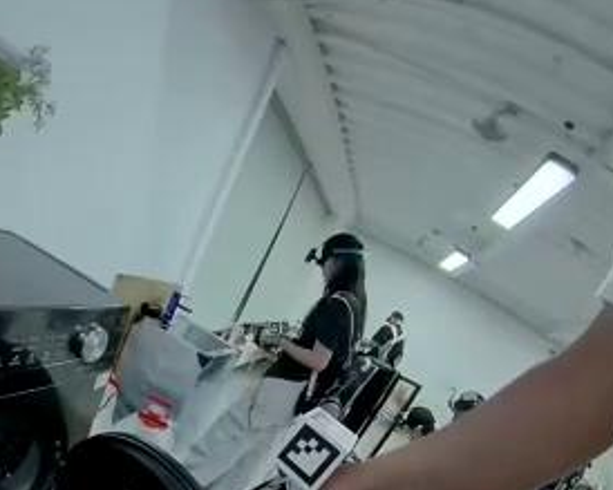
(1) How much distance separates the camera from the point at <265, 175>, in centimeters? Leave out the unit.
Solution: 304
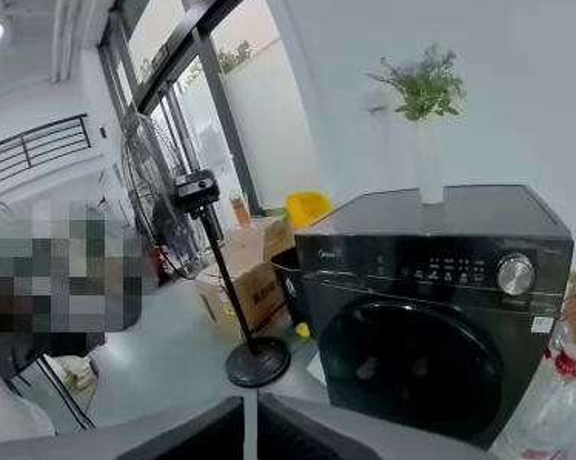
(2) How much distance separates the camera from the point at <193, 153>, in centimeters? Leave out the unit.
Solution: 259
